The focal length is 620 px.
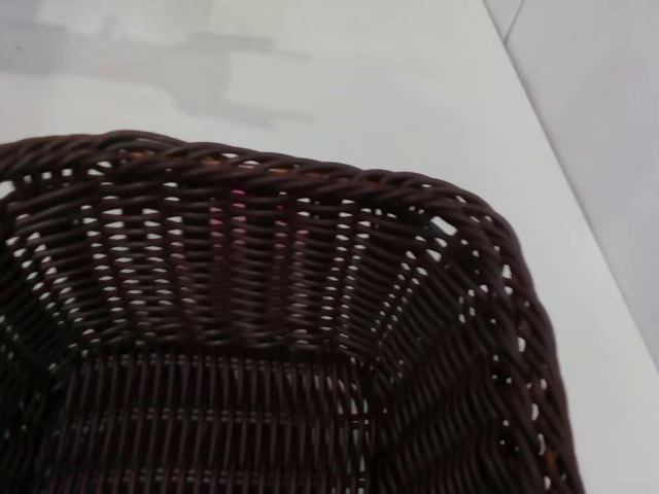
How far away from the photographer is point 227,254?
261 mm

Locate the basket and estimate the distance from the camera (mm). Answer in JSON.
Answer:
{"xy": [258, 310], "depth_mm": 293}

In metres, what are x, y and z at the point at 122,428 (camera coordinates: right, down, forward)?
(-0.095, 0.080, 0.278)

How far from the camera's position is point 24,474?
0.848 feet

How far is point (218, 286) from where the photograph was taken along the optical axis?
27.8 cm

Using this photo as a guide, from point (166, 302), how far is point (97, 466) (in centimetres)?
7.4

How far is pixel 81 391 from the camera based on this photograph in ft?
0.93

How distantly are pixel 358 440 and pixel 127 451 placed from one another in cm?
10.3

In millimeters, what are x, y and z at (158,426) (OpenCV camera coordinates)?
(-80, 80, 281)

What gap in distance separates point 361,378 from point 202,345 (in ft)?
0.26

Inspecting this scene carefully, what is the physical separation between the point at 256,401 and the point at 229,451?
2.6 cm

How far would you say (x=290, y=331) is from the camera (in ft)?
1.00

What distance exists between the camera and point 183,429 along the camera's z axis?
28.2cm

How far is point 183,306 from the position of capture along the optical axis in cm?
28.8

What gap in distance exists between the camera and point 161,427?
281mm
